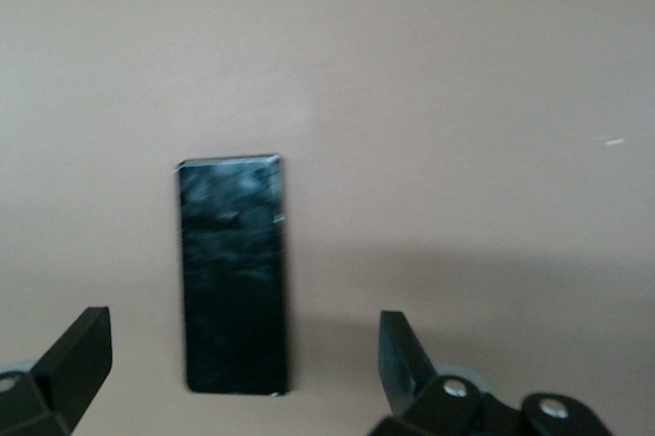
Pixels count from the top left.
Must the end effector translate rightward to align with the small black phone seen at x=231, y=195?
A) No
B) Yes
A
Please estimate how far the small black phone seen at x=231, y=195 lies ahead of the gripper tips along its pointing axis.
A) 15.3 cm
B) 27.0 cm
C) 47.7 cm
A
